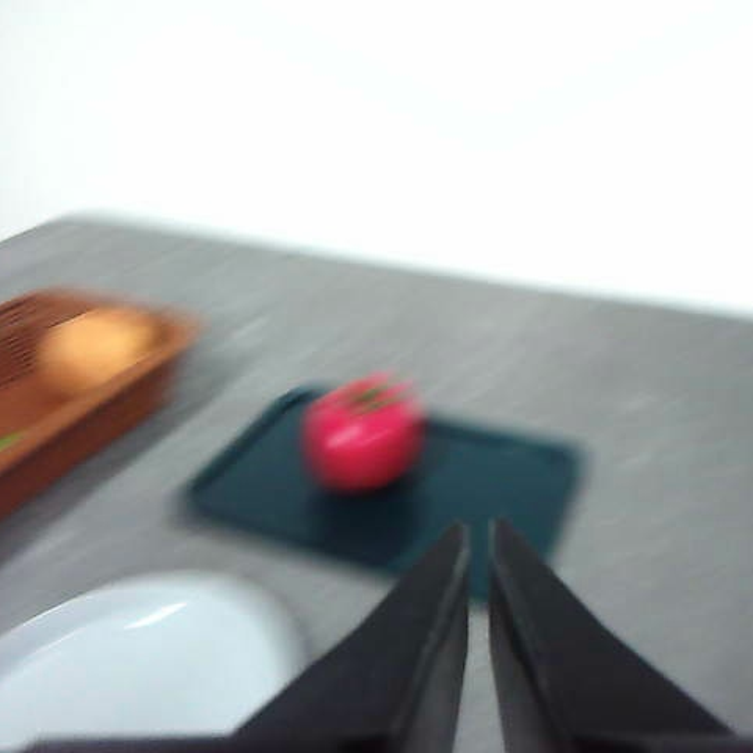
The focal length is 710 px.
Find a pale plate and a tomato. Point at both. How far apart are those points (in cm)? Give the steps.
Pale plate: at (168, 651), depth ~ 39.5 cm
Tomato: at (363, 430), depth ~ 46.6 cm
Difference across the image ~ 15.2 cm
Depth difference = 46.6 - 39.5 = 7.1 cm
Straight-line distance = sqrt(difference across the image**2 + depth difference**2) = sqrt(15.2**2 + 7.1**2) = 16.8 cm
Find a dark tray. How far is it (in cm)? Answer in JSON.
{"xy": [479, 474], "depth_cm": 52.3}
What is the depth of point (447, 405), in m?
0.602
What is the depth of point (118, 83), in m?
0.868
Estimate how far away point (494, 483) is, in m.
0.514
